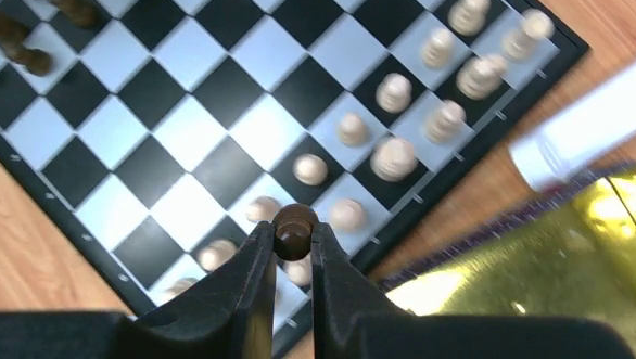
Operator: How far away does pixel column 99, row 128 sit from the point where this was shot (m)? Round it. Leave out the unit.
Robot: 0.27
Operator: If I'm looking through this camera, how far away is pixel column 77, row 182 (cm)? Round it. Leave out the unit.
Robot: 27
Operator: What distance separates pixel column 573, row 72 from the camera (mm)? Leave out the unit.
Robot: 264
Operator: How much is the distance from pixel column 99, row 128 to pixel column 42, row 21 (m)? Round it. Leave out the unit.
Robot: 0.08
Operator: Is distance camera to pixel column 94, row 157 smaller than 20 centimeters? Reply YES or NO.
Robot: NO
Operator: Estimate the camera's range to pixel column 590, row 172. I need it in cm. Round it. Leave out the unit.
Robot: 22
